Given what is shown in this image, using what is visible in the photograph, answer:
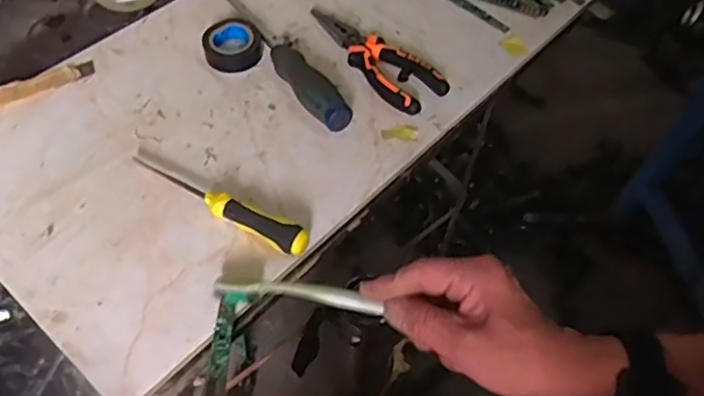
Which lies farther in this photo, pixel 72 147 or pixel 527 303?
pixel 72 147

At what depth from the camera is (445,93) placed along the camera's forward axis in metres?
0.548

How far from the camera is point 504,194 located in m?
0.982

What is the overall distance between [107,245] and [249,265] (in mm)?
105

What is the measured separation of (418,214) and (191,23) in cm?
49.1

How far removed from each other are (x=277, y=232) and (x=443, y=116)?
0.608ft

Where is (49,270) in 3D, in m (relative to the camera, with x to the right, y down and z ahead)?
(-0.211, 0.050, 0.440)

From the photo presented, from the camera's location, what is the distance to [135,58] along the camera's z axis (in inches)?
22.14

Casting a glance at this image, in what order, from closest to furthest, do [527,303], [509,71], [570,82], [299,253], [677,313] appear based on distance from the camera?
[527,303], [299,253], [509,71], [677,313], [570,82]

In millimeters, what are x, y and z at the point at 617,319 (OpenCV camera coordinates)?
(384, 176, 906)

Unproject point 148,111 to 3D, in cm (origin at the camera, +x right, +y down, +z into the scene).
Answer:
(-17.0, -7.2, 52.9)

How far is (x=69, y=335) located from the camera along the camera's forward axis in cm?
41.2

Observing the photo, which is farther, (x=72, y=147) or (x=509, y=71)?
(x=509, y=71)

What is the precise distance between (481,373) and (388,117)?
24.6 cm

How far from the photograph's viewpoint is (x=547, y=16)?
1.997ft

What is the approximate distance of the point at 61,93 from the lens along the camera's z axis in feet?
1.746

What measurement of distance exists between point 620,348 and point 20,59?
543 mm

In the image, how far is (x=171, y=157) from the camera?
50.3cm

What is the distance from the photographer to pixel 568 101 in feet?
3.653

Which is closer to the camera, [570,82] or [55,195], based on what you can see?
[55,195]

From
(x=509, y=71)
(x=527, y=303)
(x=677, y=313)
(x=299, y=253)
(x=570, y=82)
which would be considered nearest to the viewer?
(x=527, y=303)

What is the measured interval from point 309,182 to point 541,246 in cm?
56.1

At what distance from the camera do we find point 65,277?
43.7 cm
